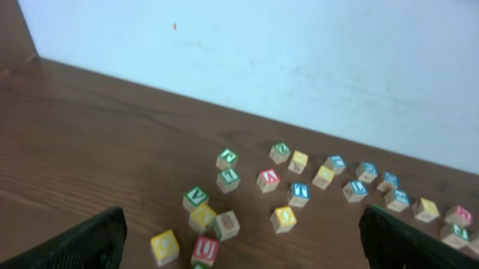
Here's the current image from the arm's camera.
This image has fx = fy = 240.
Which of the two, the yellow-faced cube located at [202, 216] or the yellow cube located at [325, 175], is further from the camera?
yellow cube
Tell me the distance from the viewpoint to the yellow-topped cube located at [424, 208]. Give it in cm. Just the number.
48.1
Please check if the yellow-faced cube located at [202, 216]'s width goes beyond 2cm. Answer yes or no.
yes
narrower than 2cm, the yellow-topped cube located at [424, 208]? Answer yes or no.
no
